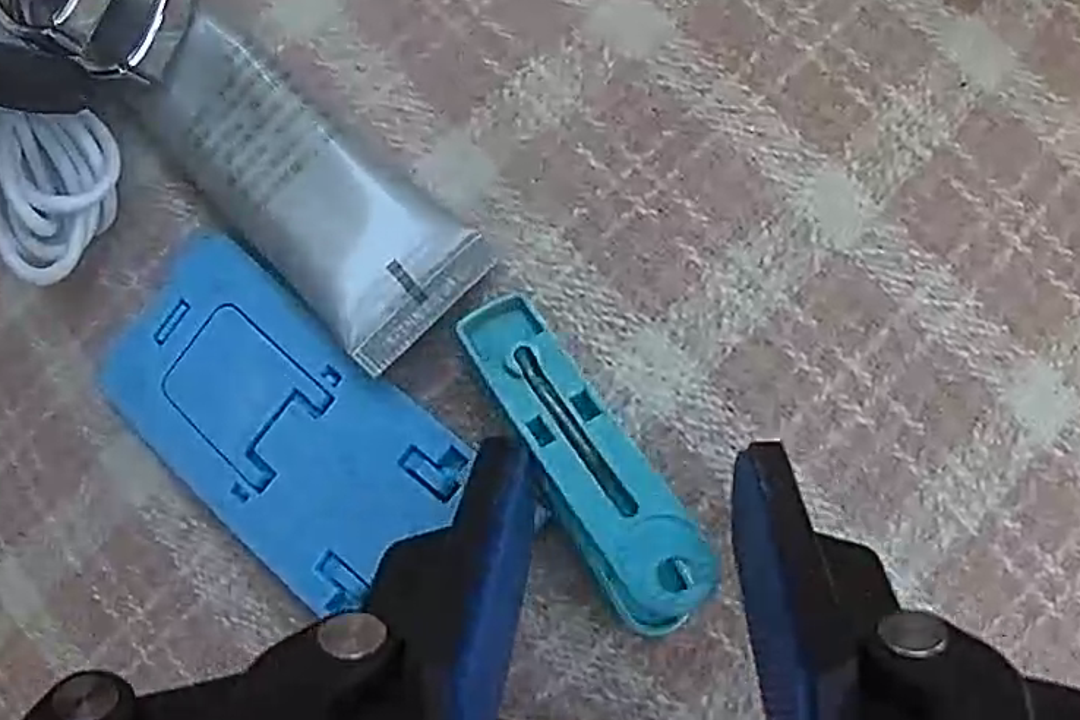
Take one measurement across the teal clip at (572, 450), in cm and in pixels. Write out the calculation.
Physical size ≈ 5.4 cm
Opposite edges: (474, 309), (689, 616)
Size in the image = √((689 − 474)² + (616 − 309)²) = 375 px
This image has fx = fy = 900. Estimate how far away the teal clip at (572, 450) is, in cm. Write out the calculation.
Distance = focal length × physical size ÷ size in the image = 900 × 5.4 ÷ 375 = 13.0 cm
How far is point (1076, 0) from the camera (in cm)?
14.7
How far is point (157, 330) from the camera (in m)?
0.135
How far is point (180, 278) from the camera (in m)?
0.138
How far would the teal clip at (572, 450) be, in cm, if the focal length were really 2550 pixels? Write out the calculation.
Distance = focal length × physical size ÷ size in the image = 2550 × 5.4 ÷ 375 = 36.7 cm
